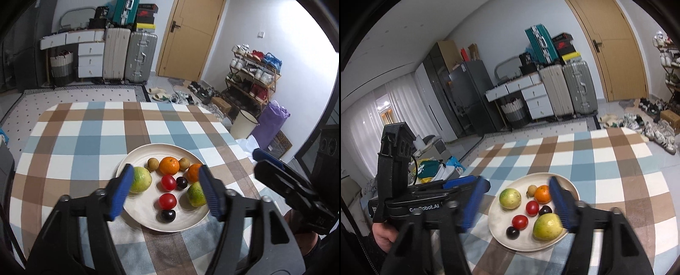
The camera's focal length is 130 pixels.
From the viewpoint of this photo, the checked table seen at <84, 137> is 0.33 metres away.
The white plate seen at <146, 152> is at a depth of 0.33 metres.
In terms of distance to the camera, between point <204, 51> and the white bin seen at <243, 124> the larger belongs to point <204, 51>.
Straight-line distance, the shoe rack seen at <252, 74> to point <149, 56>: 1.53 metres.
The shoe rack seen at <252, 74> sits 1.28 metres from the camera.
Judging by eye, point <160, 115> is 0.51 metres from the camera.
Point <172, 77> lies at roughly 2.78 metres from the camera.
